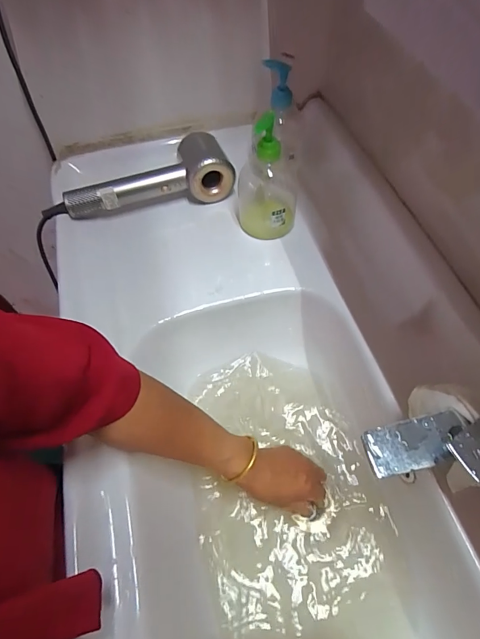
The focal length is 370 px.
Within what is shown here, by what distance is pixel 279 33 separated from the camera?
26.50 inches

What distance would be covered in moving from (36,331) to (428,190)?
611mm

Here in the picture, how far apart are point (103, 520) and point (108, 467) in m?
0.049

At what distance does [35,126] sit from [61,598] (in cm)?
62.1

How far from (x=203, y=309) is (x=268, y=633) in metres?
0.383

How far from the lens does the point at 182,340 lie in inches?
20.78

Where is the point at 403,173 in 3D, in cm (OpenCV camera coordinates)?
(27.8, -24.6, 63.0)

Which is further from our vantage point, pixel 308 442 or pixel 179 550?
pixel 308 442

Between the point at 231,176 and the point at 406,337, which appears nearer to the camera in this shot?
the point at 406,337

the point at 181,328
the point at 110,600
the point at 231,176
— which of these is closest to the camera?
the point at 110,600

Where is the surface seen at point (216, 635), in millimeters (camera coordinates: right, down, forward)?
(-25, 333, 382)

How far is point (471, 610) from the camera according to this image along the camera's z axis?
362 mm

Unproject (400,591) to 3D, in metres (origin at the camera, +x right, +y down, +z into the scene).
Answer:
(0.184, 0.312, 0.406)

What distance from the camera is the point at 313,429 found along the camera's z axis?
1.663 ft

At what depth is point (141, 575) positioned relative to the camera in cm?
40.6

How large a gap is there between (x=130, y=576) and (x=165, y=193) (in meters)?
0.509

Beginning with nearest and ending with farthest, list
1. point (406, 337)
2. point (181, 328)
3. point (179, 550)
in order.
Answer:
point (179, 550) → point (406, 337) → point (181, 328)

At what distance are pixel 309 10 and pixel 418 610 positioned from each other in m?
0.842

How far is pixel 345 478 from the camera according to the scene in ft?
1.542

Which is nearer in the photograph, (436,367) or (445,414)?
(445,414)

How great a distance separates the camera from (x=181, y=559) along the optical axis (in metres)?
0.422

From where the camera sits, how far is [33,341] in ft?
0.916

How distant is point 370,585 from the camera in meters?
0.424
